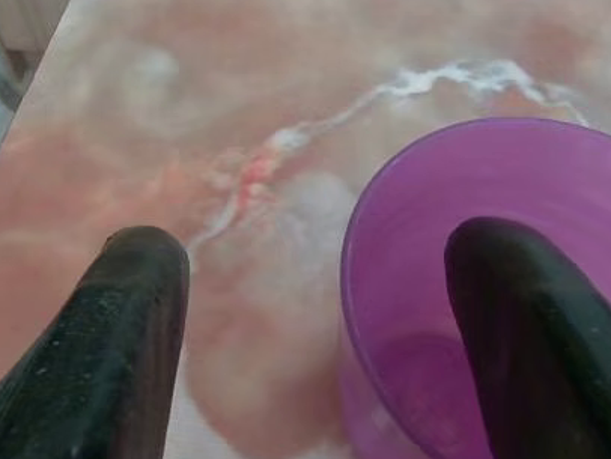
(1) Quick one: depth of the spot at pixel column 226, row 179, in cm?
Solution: 21.0 centimeters
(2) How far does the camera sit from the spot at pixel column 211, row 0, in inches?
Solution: 10.3 inches
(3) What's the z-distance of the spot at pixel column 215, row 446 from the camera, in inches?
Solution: 6.4 inches
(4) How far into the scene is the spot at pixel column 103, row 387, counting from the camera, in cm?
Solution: 6.3 centimeters
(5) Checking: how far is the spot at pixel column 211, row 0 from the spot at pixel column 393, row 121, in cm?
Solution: 9.9 centimeters
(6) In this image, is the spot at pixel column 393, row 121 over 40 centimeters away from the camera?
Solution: Nope
